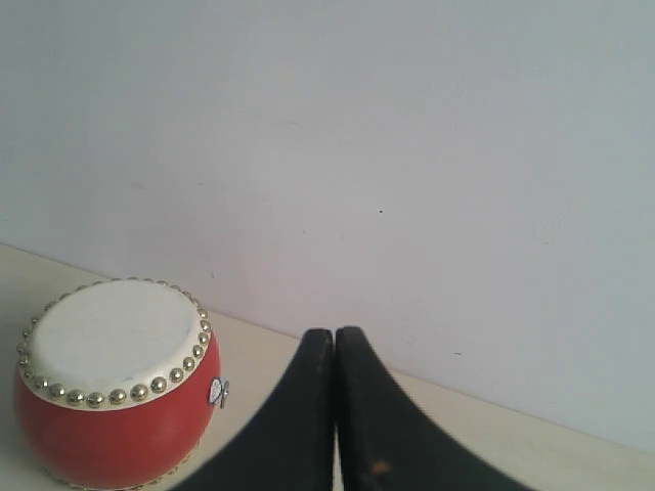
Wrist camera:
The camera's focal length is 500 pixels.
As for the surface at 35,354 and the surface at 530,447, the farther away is the surface at 530,447.
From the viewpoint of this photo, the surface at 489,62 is 346mm away.
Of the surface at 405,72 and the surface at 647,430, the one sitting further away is the surface at 647,430.
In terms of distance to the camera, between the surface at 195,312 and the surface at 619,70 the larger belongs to the surface at 195,312.
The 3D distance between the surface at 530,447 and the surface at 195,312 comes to 311mm.
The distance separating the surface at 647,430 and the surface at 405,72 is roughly 373mm.
